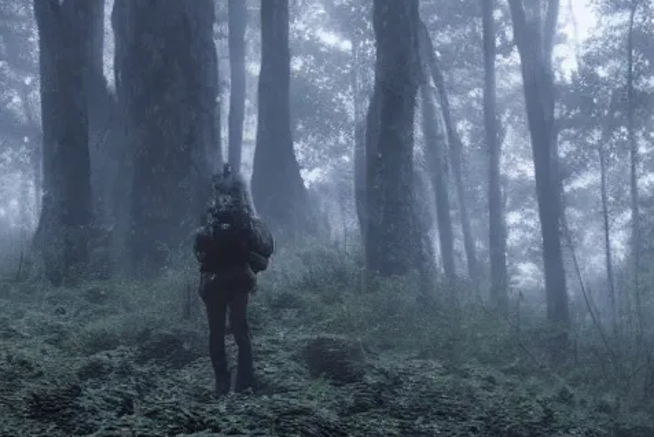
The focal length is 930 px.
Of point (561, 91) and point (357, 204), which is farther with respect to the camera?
point (561, 91)

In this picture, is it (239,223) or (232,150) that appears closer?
(239,223)

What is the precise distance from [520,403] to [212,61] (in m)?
8.98

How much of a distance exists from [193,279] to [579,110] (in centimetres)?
2196

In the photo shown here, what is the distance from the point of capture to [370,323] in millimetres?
12498

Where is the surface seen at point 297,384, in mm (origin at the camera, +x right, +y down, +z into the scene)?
(-282, 1578, 8841)

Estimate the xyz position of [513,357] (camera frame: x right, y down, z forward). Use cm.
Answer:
(235, 177, 1192)

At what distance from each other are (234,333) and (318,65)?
1184 inches

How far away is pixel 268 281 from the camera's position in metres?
14.7

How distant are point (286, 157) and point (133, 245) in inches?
285

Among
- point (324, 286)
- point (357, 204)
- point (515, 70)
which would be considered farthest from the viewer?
point (515, 70)

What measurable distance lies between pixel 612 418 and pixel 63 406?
5318 mm

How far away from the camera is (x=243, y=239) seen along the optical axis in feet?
27.2

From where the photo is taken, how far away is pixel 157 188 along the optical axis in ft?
49.5

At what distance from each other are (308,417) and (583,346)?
6703 mm

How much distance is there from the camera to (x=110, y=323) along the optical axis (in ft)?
36.3

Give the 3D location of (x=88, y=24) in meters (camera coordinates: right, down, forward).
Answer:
(-4.44, -3.62, 17.26)

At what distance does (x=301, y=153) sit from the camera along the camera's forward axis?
40357 millimetres

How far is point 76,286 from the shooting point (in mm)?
14241

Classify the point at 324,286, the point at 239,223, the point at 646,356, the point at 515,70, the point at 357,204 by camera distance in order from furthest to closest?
the point at 515,70 > the point at 357,204 > the point at 324,286 > the point at 646,356 > the point at 239,223

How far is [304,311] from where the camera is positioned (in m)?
12.9

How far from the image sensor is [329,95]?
37.0m

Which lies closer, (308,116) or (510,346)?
(510,346)
